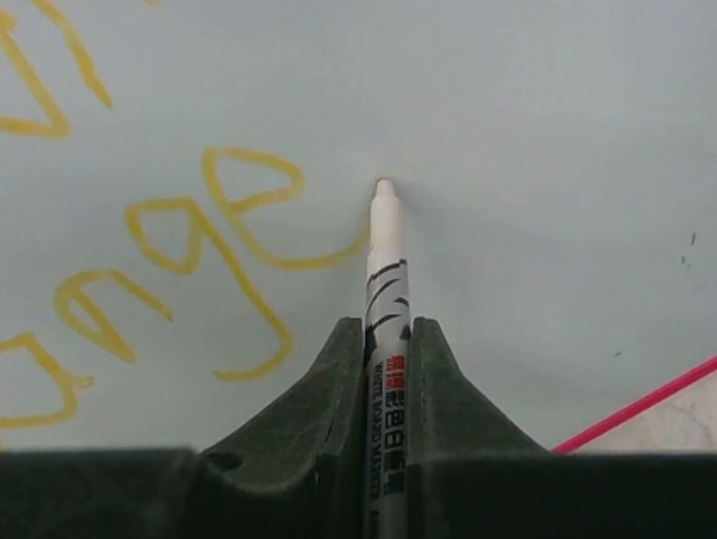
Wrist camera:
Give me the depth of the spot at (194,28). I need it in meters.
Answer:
0.157 m
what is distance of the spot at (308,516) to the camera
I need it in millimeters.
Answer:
71 mm
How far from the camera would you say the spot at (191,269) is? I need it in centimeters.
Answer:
19.0 cm
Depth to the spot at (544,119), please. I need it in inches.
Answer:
7.1 in
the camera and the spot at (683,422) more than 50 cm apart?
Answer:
no
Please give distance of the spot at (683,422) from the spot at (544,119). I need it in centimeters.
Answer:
15.9 cm
